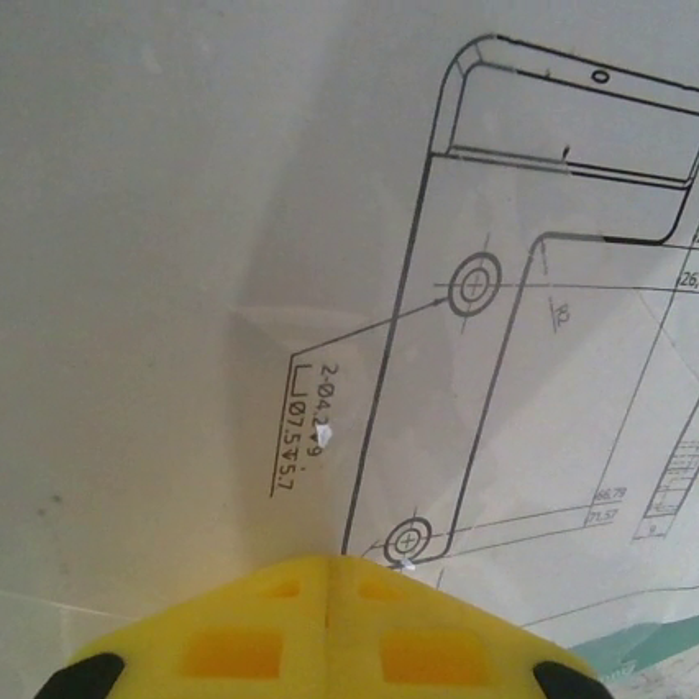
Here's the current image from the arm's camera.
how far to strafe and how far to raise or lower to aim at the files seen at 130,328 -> left 20 mm and up 46 mm
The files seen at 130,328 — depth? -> 65 mm
